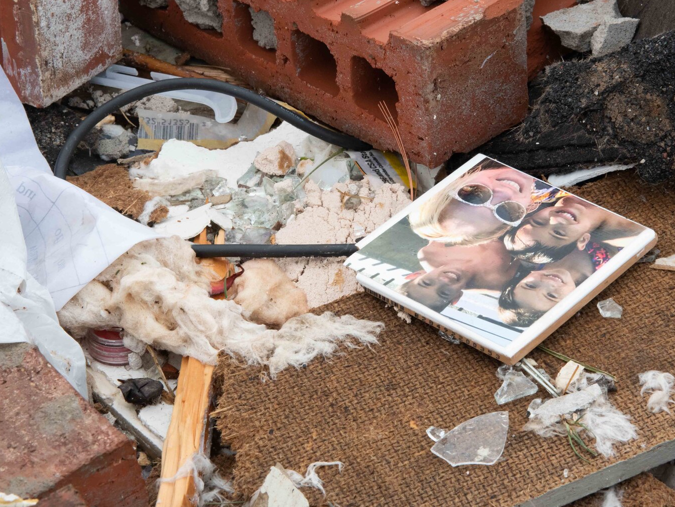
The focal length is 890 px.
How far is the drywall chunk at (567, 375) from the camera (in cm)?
212.7
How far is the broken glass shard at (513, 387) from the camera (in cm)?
211.7
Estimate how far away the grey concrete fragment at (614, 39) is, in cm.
277.5
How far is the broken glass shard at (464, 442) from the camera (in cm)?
201.4
